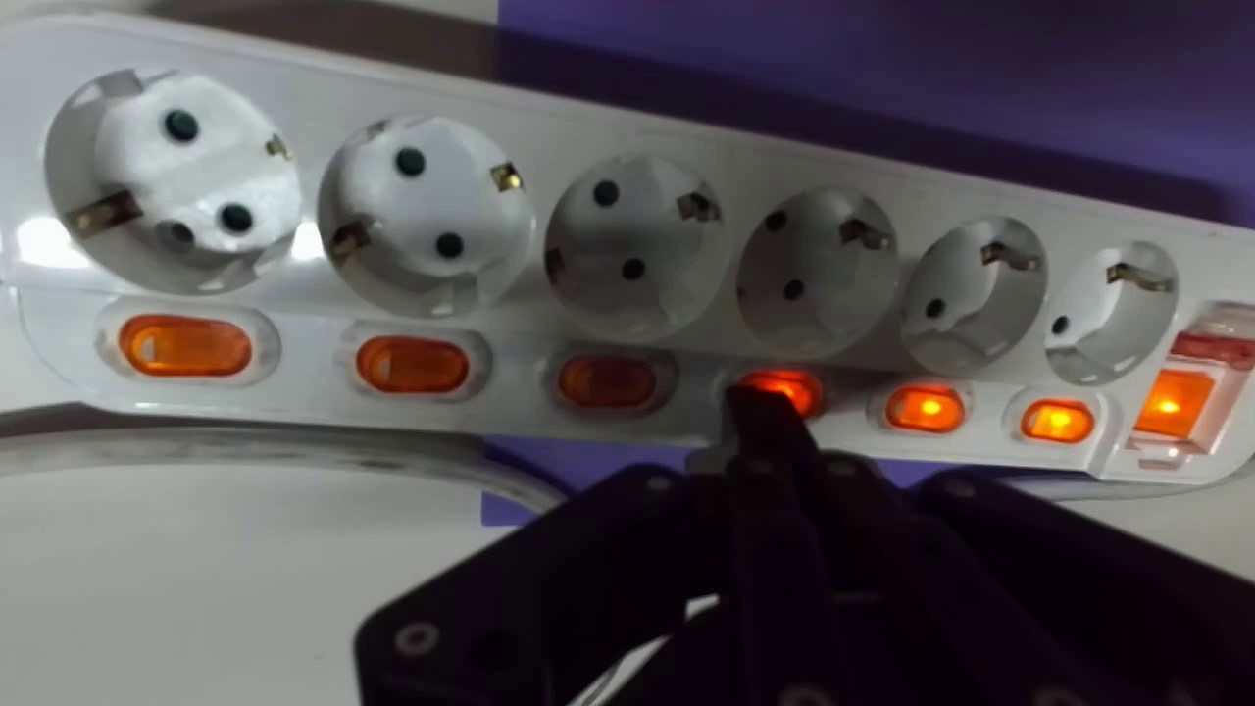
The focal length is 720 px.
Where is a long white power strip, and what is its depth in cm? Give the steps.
Location: (346, 204)
Edge pixels: (614, 438), (635, 112)
Apparent size = √((635 − 614)² + (438 − 112)²) = 327 px
True size ≈ 7.2 cm
Distance from the camera = focal length × true size / apparent size = 720 × 7.2 / 327 = 15.9 cm
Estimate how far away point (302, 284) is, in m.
0.137
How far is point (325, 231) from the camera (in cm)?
13.7
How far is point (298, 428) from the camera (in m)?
0.180
